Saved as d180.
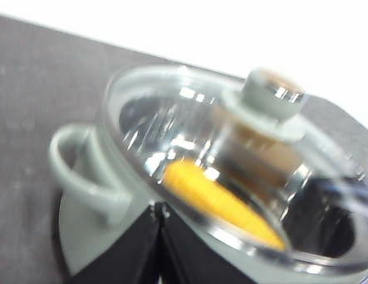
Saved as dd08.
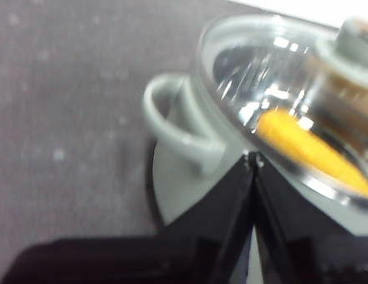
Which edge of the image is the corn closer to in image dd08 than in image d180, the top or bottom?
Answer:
Top.
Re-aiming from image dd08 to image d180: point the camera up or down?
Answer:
Up.
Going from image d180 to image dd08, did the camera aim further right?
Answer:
No.
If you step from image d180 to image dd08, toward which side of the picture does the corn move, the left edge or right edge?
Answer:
Right edge.
